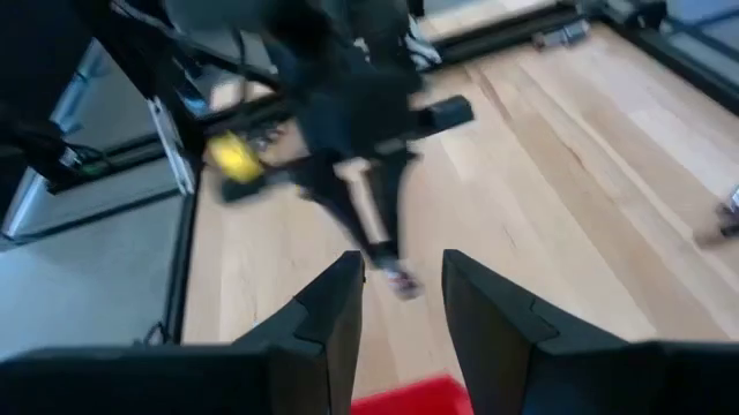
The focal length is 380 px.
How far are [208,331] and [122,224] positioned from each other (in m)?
1.794

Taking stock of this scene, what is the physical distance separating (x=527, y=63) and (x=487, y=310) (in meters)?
0.636

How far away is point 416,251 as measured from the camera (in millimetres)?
439

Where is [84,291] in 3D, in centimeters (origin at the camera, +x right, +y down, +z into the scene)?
(-126.7, 38.5, 166.2)

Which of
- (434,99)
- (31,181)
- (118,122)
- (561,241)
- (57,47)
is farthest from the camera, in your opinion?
(57,47)

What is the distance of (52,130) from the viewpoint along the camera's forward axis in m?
0.634

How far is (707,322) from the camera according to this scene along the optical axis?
328mm

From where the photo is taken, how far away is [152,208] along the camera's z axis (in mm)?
1908

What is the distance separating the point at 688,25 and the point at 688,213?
7.327ft

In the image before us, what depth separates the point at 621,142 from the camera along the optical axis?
469mm

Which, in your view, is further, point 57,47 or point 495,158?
point 57,47

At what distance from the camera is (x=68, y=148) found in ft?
2.161

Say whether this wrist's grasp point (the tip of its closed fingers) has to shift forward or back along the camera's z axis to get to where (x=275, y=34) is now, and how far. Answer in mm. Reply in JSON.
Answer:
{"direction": "forward", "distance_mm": 89}

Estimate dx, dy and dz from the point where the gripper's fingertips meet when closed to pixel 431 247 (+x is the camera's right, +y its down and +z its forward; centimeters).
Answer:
(6.3, 3.1, 32.9)

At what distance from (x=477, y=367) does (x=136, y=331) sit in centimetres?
173.7

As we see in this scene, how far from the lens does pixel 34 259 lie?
6.130 feet

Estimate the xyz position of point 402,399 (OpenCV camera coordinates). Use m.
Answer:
(0.024, 0.137, 0.264)

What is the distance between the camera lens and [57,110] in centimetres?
276.4

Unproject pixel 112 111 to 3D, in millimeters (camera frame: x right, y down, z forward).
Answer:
(-1854, -682, 2698)

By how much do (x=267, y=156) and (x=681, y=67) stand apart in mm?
612

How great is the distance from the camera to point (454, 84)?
24.34 inches

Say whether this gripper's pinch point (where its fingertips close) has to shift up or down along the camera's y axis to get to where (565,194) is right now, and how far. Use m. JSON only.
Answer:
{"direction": "up", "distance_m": 0.031}

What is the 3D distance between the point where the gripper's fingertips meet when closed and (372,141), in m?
0.144

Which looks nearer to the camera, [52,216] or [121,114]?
[52,216]

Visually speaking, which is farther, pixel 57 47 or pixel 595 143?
pixel 57 47

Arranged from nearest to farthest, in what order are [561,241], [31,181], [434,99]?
[561,241] < [434,99] < [31,181]

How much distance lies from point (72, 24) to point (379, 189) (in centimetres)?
399.4
